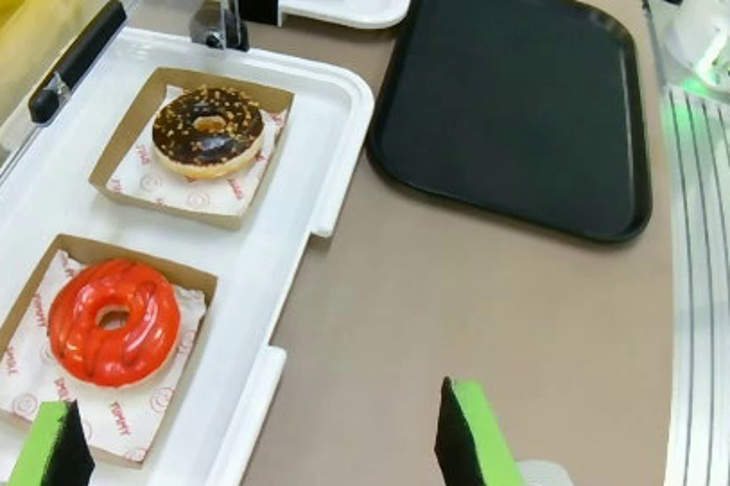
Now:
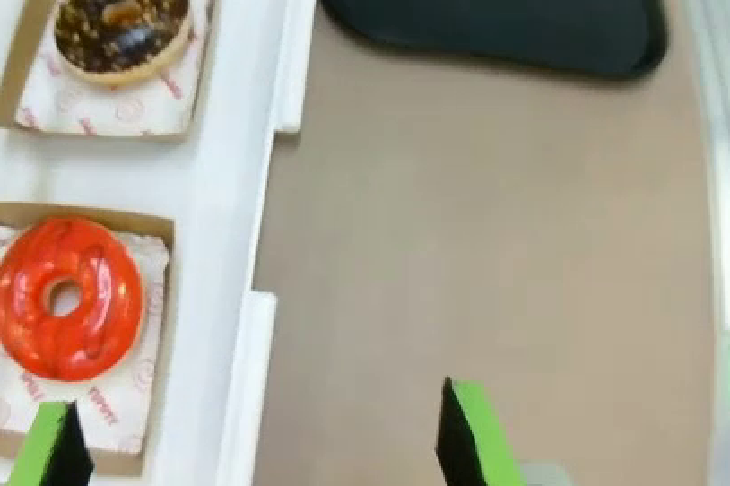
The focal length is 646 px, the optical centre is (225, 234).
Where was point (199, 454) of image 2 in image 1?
[193, 473]
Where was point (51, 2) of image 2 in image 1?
[154, 107]
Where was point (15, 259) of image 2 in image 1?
[81, 280]
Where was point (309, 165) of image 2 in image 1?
[334, 270]
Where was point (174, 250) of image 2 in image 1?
[211, 307]
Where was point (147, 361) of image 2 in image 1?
[167, 389]
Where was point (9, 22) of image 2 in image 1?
[116, 114]
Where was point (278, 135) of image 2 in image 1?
[313, 237]
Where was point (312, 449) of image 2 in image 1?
out of view
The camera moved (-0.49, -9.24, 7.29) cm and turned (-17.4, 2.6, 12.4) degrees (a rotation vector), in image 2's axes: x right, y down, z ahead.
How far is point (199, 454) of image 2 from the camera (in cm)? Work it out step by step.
Same point in image 1: (193, 473)
Lens distortion: too large to triangulate
Depth ≈ 35.1 cm
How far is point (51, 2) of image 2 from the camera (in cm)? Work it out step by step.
Same point in image 1: (154, 107)
Lens distortion: too large to triangulate
Depth ≈ 43.7 cm
